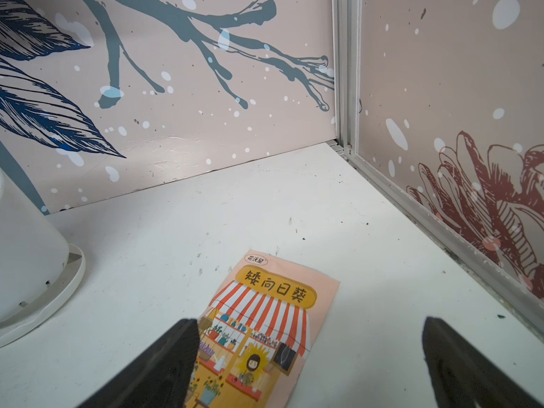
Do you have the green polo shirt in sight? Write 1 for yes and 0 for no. 0
